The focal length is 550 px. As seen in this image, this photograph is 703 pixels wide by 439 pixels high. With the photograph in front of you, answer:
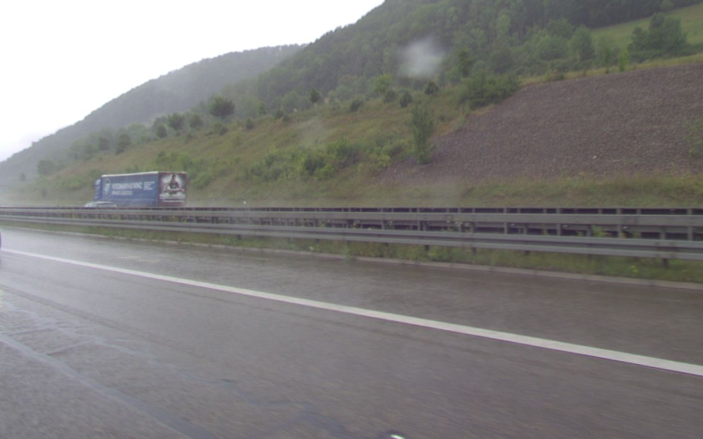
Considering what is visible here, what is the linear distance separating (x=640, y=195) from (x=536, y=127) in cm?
1710

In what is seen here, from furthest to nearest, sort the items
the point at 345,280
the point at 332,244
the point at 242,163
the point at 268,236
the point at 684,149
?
the point at 242,163 > the point at 684,149 > the point at 268,236 > the point at 332,244 > the point at 345,280

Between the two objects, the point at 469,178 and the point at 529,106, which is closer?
the point at 469,178

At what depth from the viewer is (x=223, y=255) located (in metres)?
16.1

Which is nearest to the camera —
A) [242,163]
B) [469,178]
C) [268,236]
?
[268,236]

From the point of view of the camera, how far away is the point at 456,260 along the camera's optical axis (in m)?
12.3

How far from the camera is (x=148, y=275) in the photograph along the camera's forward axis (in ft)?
38.8

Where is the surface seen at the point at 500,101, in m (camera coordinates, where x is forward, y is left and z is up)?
(56.74, -15.64, 12.05)

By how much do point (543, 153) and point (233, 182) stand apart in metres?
39.4

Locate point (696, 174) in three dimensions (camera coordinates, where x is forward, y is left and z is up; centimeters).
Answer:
(2973, -1937, 242)

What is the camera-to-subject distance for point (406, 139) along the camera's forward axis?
56.0m

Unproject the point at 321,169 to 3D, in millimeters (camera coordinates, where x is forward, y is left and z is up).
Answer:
(56315, 2975, 4908)

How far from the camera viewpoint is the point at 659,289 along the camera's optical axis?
9127 millimetres

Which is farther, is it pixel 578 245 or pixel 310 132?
pixel 310 132

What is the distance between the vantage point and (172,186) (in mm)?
47534

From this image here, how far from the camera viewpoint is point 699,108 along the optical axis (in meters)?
37.4

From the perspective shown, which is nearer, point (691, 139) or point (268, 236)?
point (268, 236)

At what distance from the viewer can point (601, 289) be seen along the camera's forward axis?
10.1 meters

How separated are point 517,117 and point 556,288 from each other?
42.7 meters

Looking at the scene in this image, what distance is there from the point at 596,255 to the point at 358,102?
69.6 m

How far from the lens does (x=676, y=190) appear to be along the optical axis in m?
29.0

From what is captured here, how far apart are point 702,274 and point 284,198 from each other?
155ft

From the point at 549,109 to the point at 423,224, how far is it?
1520 inches
